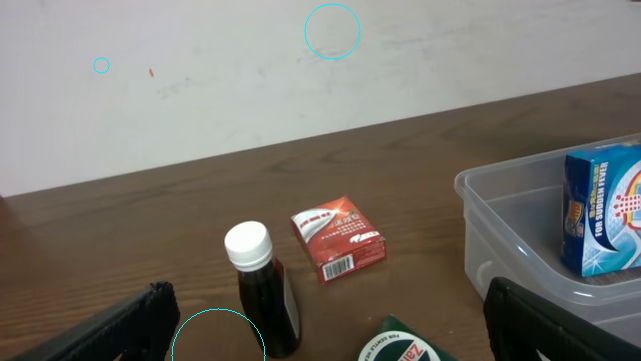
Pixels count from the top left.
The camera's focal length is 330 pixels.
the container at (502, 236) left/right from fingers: right 0.117 meters
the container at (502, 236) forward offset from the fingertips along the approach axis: 0.102 meters
